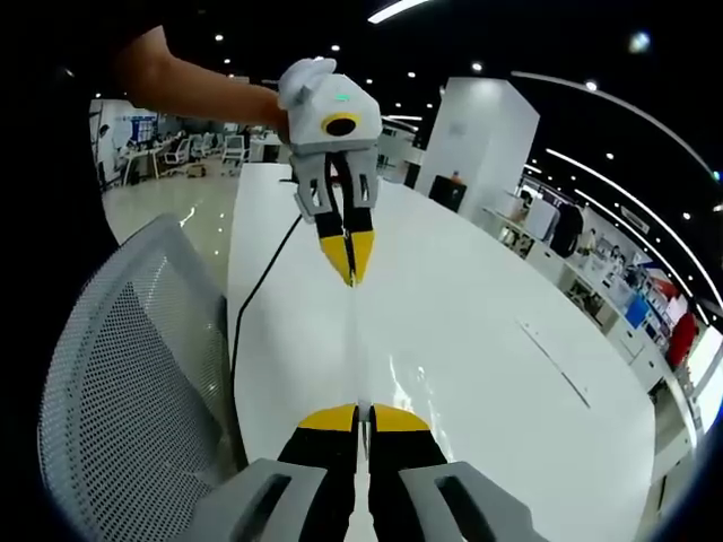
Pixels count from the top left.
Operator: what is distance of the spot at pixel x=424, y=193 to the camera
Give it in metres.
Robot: 3.032m
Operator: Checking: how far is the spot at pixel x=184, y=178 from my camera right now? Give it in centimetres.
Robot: 367.8cm
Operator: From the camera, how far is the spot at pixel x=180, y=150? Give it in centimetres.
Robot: 360.4cm
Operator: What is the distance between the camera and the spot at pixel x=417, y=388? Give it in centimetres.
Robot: 28.8cm
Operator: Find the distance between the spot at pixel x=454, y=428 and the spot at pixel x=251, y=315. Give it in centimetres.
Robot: 31.2cm
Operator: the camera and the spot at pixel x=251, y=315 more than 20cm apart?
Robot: yes
